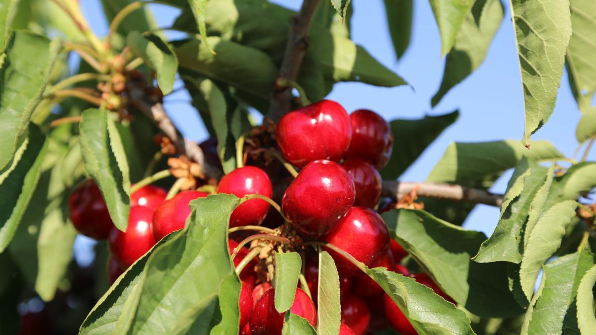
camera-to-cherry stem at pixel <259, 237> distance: 0.29 metres
